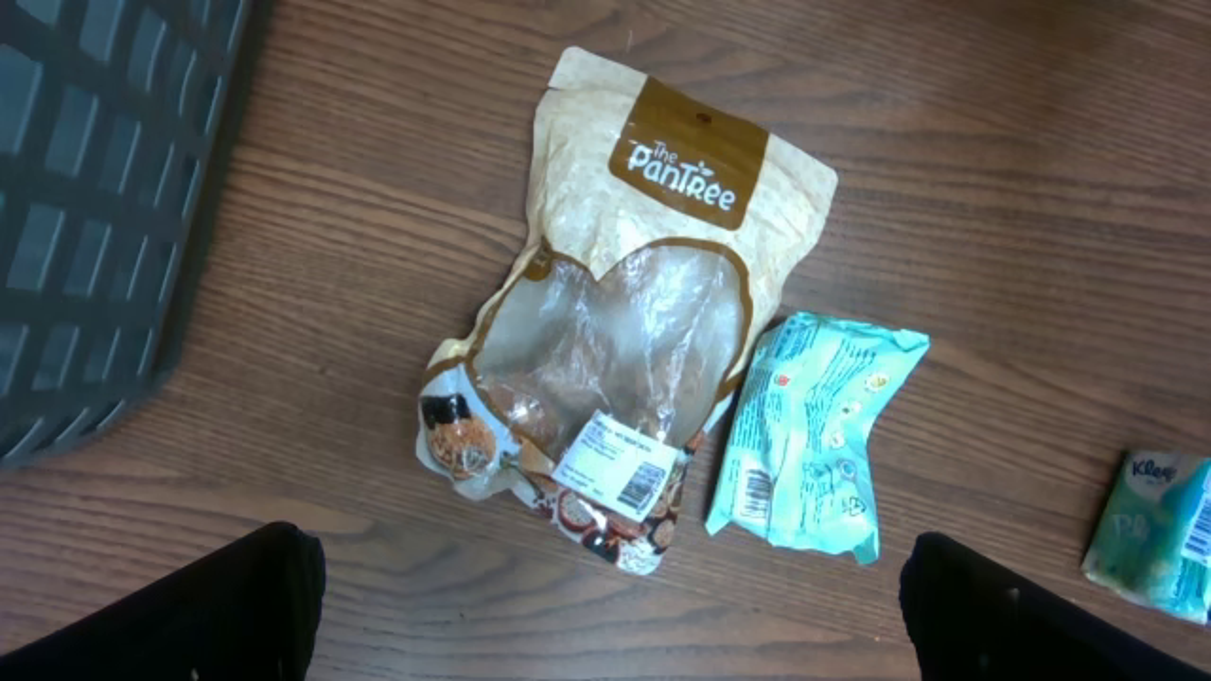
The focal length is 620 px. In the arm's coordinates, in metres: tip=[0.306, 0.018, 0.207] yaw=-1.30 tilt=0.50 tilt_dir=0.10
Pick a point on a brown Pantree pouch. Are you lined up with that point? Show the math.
Brown Pantree pouch: at (574, 398)
Spot straight below the gripper: (566, 432)
Error right in the picture: about 0.003 m
Error up in the picture: about 0.016 m
Picture right, in the arm's axes = (cos(yaw), sin(yaw)) = (cos(-1.30), sin(-1.30)) = (0.267, -0.964)
Picture up, in the arm's axes = (-sin(yaw), cos(yaw)) = (0.964, 0.267)
Move = error right * picture right + error up * picture up = 0.003 * (0.267, -0.964) + 0.016 * (0.964, 0.267) = (0.016, 0.001) m
Goal = tip + move = (0.306, 0.018) + (0.016, 0.001) = (0.322, 0.019) m
Length of the move = sqrt(0.016^2 + 0.001^2) = 0.016 m
Lined up (within 0.02 m)? 0.016 < 0.02, so yes
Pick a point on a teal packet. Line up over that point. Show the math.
Teal packet: at (835, 366)
Spot straight below the gripper: (566, 432)
Error right in the picture: about 0.124 m
Error up in the picture: about 0.032 m
Picture right, in the arm's axes = (cos(yaw), sin(yaw)) = (cos(-1.30), sin(-1.30)) = (0.267, -0.964)
Picture up, in the arm's axes = (-sin(yaw), cos(yaw)) = (0.964, 0.267)
Move = error right * picture right + error up * picture up = 0.124 * (0.267, -0.964) + 0.032 * (0.964, 0.267) = (0.064, -0.111) m
Goal = tip + move = (0.306, 0.018) + (0.064, -0.111) = (0.370, -0.093) m
Length of the move = sqrt(0.064^2 + (-0.111)^2) = 0.128 m
Already lined up (within 0.02 m)? 0.128 >= 0.02, so no
